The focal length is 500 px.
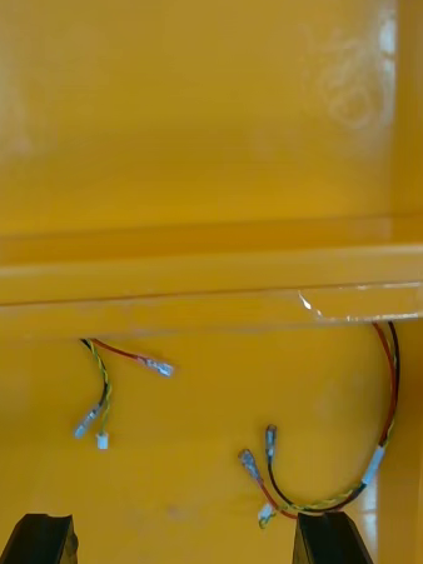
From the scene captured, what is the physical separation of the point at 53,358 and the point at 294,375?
0.435 feet

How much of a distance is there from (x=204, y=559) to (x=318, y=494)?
3.16 inches

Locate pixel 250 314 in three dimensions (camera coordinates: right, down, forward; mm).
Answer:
(15, 13, 198)

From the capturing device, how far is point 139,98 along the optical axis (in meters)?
0.236

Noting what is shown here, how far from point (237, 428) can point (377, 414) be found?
80 mm

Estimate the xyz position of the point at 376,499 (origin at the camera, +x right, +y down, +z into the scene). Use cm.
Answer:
(9.8, 13.0, 29.6)

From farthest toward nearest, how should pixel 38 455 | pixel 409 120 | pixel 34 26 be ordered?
1. pixel 38 455
2. pixel 409 120
3. pixel 34 26

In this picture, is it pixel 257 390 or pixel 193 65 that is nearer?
pixel 193 65

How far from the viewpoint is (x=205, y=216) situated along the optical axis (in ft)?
0.825

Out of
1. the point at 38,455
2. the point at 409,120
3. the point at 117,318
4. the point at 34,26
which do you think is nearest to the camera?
the point at 117,318

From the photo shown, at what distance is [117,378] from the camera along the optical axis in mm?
268

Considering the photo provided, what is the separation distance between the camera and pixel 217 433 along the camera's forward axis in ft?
0.917

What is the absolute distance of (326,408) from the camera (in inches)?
11.06

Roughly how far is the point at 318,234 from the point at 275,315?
0.156ft

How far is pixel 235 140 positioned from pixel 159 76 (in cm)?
4.7

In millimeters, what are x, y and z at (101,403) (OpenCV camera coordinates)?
(-61, 67, 270)

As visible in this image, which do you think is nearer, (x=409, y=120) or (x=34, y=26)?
(x=34, y=26)

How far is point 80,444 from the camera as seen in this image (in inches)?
10.82

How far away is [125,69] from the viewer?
0.763 feet

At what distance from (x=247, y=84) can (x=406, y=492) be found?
0.815 feet

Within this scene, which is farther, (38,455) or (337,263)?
(38,455)

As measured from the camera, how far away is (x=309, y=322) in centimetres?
20.0

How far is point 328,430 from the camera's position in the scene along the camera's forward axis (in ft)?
0.932
